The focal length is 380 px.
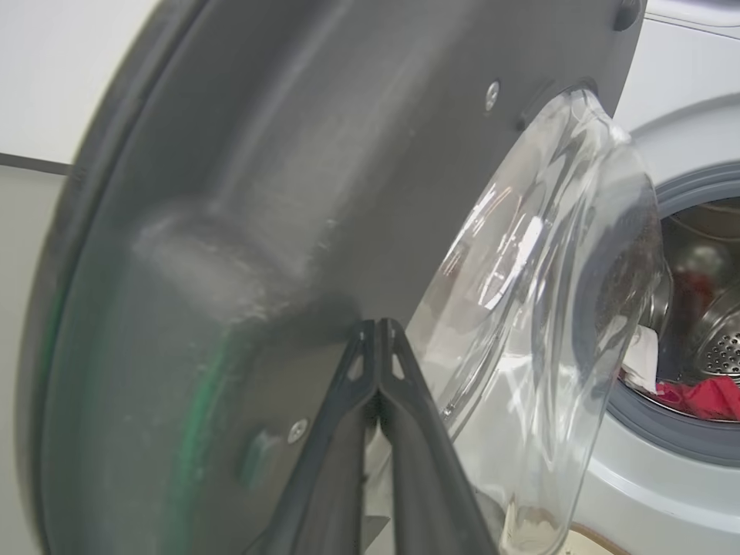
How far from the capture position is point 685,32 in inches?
13.29

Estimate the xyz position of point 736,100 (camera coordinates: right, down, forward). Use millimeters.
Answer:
(345, -168, 333)

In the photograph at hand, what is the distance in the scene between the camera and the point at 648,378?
0.487 metres

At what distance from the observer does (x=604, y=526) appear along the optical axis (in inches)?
19.40

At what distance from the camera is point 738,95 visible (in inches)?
12.95

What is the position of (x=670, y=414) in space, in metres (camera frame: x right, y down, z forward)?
(0.386, 0.176, 0.451)

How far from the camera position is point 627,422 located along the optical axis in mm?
461

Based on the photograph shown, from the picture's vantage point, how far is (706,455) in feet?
1.356

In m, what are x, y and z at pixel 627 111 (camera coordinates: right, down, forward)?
(0.267, -0.173, 0.381)

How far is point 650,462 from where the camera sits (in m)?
0.452

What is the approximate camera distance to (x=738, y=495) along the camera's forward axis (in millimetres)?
398

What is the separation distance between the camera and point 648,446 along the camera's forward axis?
1.479ft
